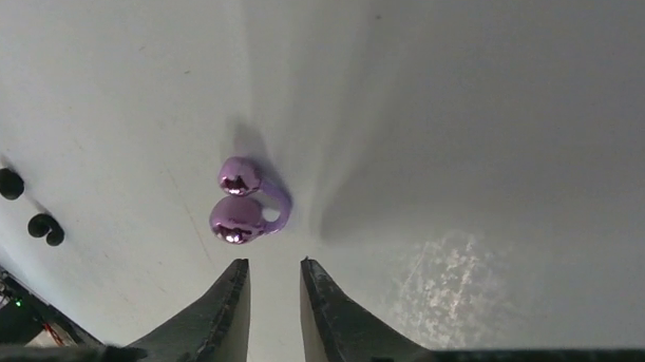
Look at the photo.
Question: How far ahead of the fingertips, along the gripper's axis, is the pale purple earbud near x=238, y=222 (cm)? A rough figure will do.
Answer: 1 cm

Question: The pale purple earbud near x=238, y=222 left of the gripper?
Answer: yep

